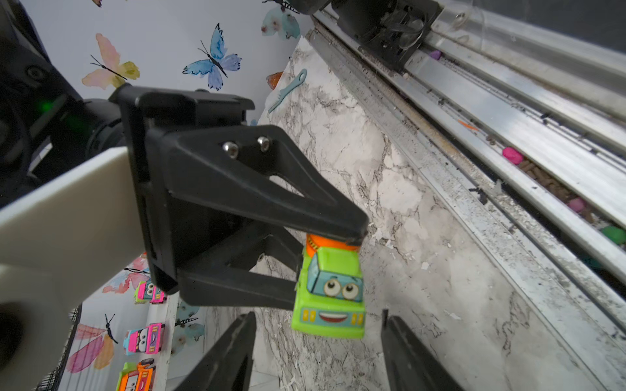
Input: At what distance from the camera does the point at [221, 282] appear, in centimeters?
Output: Approximately 10.4 cm.
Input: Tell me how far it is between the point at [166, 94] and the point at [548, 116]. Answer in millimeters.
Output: Best guess: 245 mm.
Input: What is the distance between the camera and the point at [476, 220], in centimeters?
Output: The depth is 18.8 cm.
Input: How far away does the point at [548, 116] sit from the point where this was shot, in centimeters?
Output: Estimated at 16.3 cm.
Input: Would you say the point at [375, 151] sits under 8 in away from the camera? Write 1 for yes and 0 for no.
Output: 0
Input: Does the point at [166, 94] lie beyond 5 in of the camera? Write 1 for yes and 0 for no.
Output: 0
